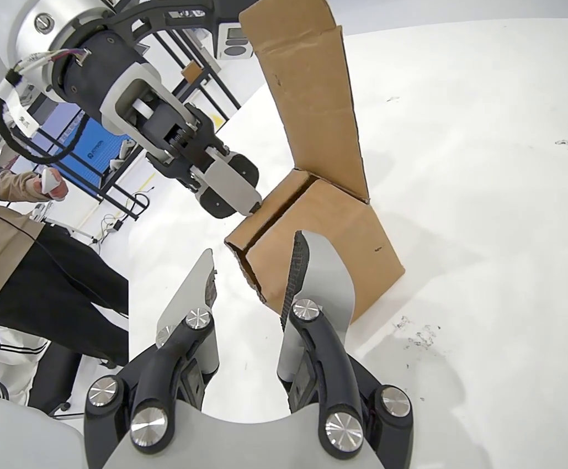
Input: Looking at this photo, what's the depth of the spot at 500,177?
Output: 201 millimetres
Input: If I'm looking through this camera, how far away is the spot at 175,230?
Output: 448 millimetres
Input: Is the spot at 377,421 further back in the scene than the spot at 443,125? (Y/N)
Output: N
Input: Depth comparison between the spot at 411,358 and the spot at 69,437: which is farther?
Output: The spot at 69,437
Input: What is the direct line distance between the spot at 411,358 and the spot at 69,437?
Output: 431 millimetres
Input: What depth would a depth sensor at the camera report for the spot at 132,313?
Output: 372 millimetres
